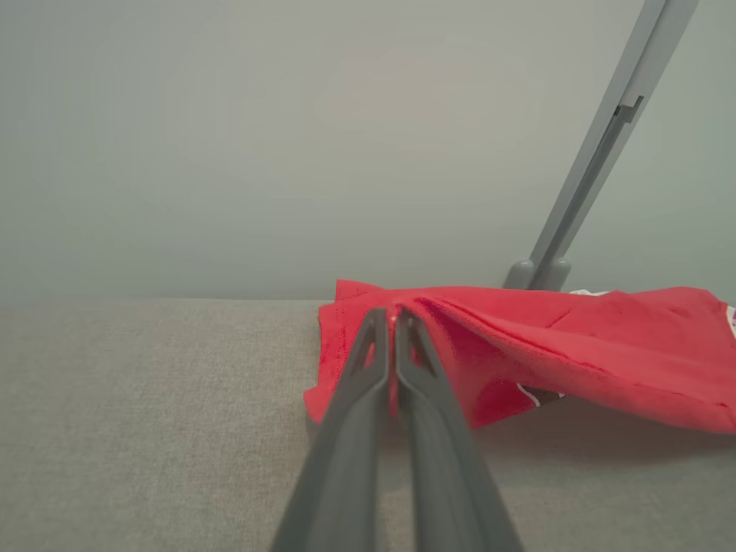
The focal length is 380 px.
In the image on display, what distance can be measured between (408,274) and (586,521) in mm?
455

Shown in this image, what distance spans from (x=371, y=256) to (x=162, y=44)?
0.341m

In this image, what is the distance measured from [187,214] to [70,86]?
16.7 centimetres

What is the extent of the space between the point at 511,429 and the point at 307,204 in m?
0.385

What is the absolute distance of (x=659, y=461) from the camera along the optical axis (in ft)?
0.655

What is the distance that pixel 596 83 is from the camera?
46.2 cm

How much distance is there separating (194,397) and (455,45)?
42.6 centimetres

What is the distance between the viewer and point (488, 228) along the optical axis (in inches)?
22.56

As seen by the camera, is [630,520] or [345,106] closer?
[630,520]

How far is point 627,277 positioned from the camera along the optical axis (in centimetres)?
68.5

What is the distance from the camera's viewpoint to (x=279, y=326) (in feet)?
0.875

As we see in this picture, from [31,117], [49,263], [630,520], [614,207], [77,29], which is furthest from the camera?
[614,207]

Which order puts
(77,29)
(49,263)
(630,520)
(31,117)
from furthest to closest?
(49,263) > (31,117) > (77,29) > (630,520)

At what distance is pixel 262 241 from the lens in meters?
0.530

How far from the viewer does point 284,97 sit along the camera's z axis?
427mm

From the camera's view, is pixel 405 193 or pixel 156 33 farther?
pixel 405 193

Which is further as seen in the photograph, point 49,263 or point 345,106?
point 49,263

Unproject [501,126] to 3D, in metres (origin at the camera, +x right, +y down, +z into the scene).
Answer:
(0.170, -0.192, 0.477)

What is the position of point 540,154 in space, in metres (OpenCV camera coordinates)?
(0.238, -0.168, 0.509)

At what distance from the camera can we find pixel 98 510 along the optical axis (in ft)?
0.519

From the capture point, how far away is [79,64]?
383mm

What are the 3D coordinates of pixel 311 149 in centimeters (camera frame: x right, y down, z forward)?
(-6.7, -15.1, 46.5)

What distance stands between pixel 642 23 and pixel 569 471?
1.713ft
